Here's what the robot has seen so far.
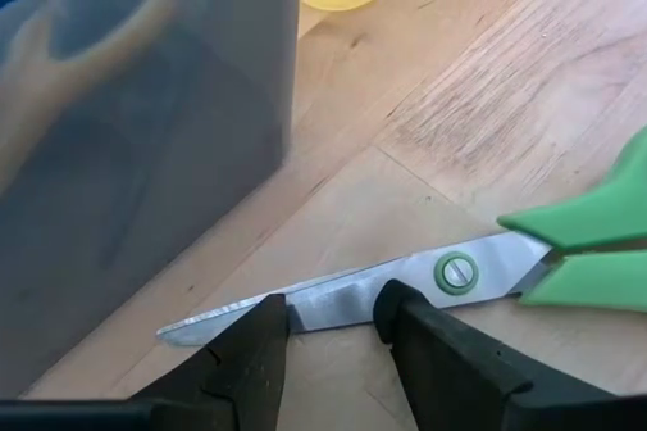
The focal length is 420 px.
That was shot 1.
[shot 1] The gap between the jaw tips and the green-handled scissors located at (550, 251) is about 55 mm.
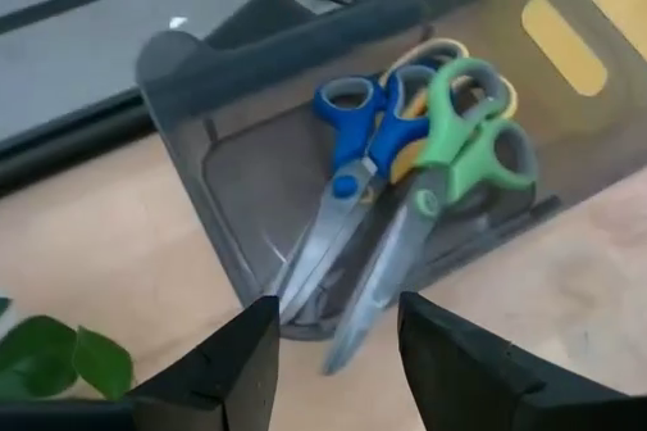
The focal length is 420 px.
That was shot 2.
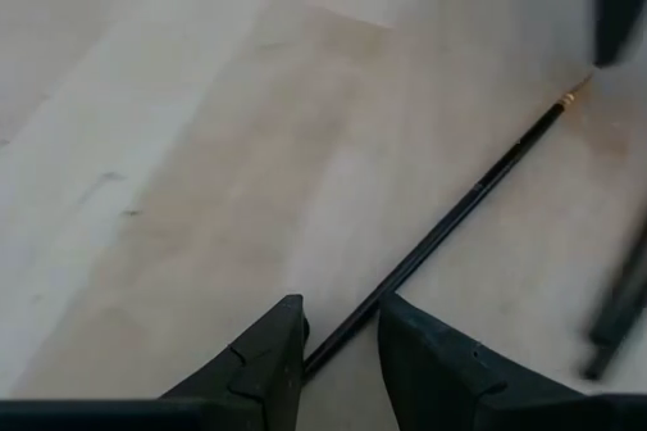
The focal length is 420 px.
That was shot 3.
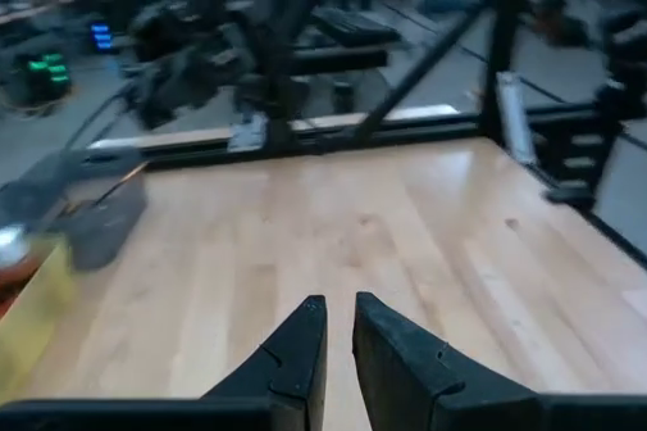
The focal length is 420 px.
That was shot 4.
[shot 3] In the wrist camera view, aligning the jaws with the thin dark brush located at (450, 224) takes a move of 33 mm to the right and 17 mm up.
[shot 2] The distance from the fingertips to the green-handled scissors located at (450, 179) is 84 mm.
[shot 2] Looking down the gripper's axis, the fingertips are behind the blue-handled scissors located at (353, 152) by 85 mm.
